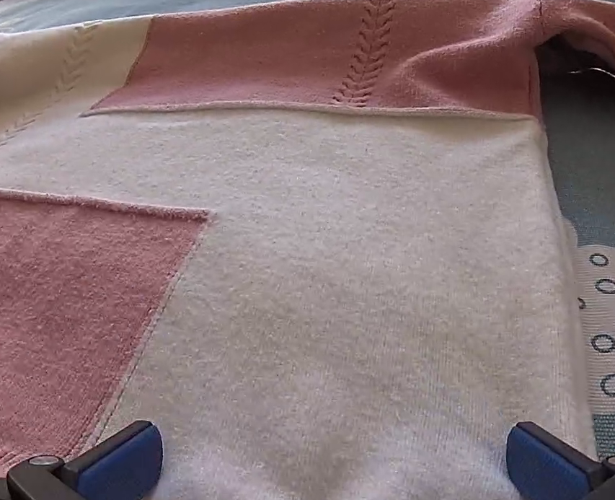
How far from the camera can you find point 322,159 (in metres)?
0.255

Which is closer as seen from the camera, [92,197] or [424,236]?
[424,236]

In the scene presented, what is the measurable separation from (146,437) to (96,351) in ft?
0.187

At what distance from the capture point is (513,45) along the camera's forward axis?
281 millimetres

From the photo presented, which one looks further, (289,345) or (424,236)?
(424,236)

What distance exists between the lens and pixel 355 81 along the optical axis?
32.0 centimetres

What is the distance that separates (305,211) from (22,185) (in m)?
0.160

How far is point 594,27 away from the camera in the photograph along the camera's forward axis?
0.265m

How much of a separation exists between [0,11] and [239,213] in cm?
90.7

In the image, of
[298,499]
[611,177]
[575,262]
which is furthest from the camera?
[611,177]

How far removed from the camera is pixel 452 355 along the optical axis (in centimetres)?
15.9

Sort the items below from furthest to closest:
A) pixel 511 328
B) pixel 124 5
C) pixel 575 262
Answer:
pixel 124 5, pixel 575 262, pixel 511 328

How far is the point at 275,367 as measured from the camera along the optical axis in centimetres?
16.2

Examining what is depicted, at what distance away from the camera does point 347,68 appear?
1.083 ft

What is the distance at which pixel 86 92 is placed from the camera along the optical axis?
368mm

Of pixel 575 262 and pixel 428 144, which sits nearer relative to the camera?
pixel 575 262

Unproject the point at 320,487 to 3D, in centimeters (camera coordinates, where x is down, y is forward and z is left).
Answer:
(6.2, 13.1, -0.3)

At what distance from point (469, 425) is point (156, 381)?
0.097 metres

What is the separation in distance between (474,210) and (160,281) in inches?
5.04

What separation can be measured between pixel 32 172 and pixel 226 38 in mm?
172

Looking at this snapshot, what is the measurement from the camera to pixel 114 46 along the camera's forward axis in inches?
15.03

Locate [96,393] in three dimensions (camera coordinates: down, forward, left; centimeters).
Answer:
(4.5, 16.0, 6.9)

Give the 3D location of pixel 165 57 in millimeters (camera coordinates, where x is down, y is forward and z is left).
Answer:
(-144, 372, 105)
